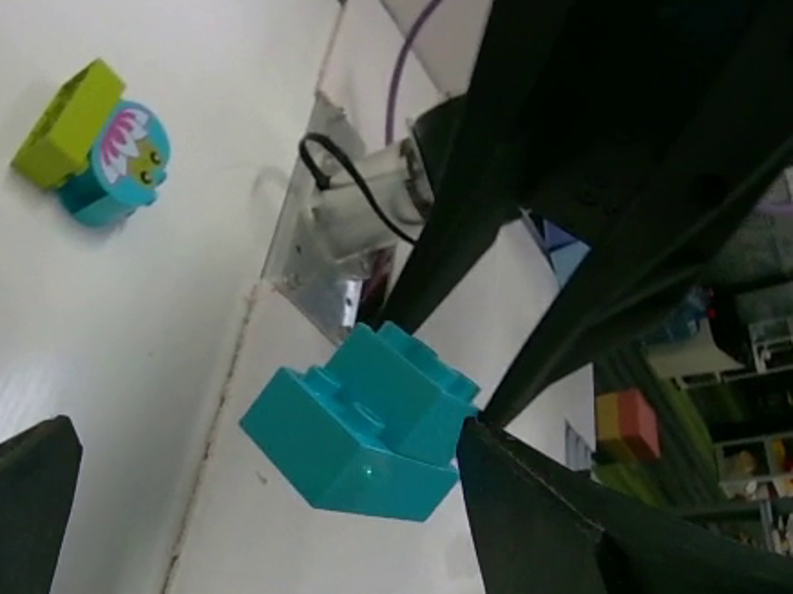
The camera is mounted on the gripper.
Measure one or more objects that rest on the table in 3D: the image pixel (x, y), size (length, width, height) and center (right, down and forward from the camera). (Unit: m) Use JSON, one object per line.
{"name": "green toy block", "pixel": [58, 145], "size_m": [0.062, 0.025, 0.031], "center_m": [-0.159, -0.083, 0.329]}

